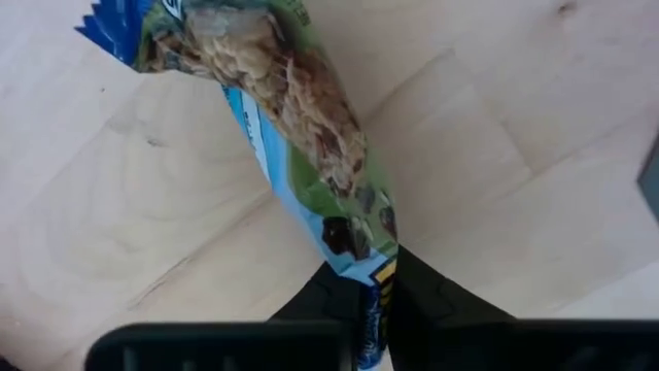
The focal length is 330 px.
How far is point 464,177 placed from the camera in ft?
0.329

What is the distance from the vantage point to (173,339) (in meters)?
0.035

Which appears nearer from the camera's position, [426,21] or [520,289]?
[426,21]

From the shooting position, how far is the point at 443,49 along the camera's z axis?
0.088 metres

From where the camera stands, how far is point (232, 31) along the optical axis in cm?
6.9

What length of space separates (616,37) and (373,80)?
0.062 metres

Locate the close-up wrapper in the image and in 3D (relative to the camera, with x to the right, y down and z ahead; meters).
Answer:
(299, 134), at (-0.007, -0.012, 0.074)

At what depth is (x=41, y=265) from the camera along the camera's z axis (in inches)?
4.80

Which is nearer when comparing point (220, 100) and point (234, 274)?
point (220, 100)

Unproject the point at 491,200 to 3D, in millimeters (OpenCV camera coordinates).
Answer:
(49, 4, 102)

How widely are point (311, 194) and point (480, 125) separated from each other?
2.08 inches

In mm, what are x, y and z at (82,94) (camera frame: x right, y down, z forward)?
(-74, -28, 97)

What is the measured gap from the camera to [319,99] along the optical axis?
2.86 inches

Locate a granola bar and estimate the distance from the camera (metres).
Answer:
[299, 155], 0.076 metres

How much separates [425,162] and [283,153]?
4.5 cm

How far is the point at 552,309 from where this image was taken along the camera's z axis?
11.6cm

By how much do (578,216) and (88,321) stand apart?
0.593 feet

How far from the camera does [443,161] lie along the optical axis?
0.324 feet

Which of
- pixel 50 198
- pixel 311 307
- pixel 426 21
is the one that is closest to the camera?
pixel 311 307
